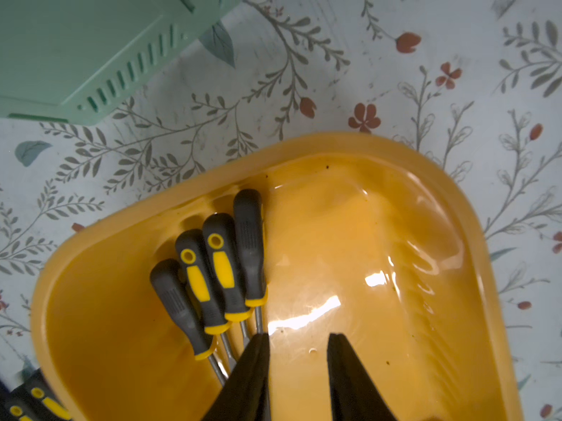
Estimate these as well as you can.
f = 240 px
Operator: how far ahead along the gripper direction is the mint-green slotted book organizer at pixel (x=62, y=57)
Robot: 3.9 cm
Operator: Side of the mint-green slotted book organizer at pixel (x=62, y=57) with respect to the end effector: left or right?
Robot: left
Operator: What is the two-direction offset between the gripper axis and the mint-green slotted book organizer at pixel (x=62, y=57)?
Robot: left: 8.9 cm / up: 9.5 cm
